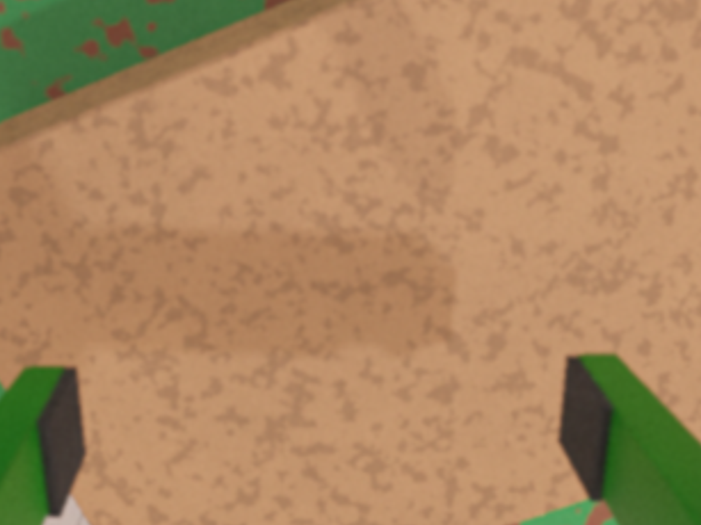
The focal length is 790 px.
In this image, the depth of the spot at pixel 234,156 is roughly 0.133 m.
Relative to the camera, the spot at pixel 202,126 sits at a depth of 0.130 m.
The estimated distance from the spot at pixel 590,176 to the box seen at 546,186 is 0.008 m.
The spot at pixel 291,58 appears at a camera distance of 0.127 m.
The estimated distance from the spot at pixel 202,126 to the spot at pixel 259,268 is 0.027 m.
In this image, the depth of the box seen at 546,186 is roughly 0.138 m.
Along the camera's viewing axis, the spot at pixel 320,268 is 0.142 m out.
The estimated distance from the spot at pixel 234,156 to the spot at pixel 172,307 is 0.031 m.
